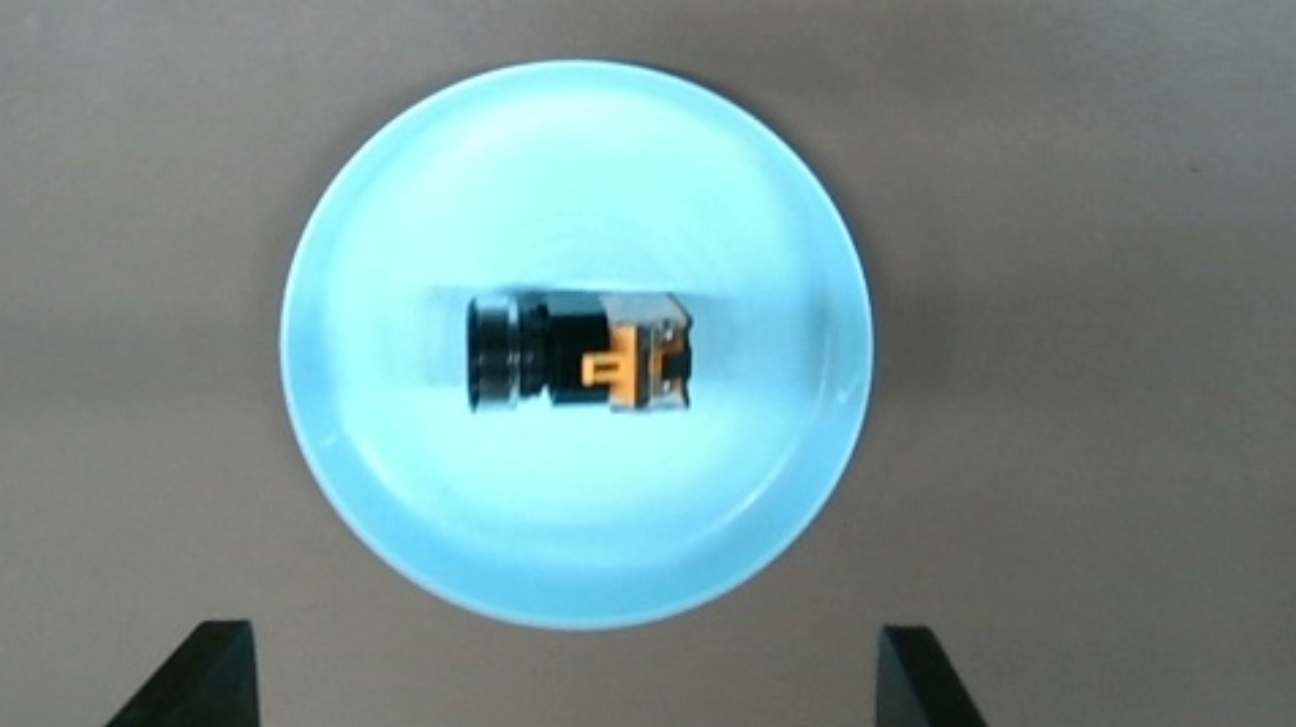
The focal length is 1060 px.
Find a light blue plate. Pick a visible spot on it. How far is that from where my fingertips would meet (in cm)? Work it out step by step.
Where the fingertips would meet: at (566, 683), depth ≈ 16.4 cm
Light blue plate: at (535, 175), depth ≈ 32.6 cm
Forward = object depth - fingertip depth = 32.6 - 16.4 = 16.2 cm
Right of the fingertips ≈ -2.0 cm
Down from the fingertips ≈ -9.6 cm
Straight-line distance = √(forward² + right² + down²) = √(16.2² + (-2.0)² + (-9.6)²) = 18.9 cm
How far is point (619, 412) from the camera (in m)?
0.347
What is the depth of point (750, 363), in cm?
34.3
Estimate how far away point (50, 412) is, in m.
0.351
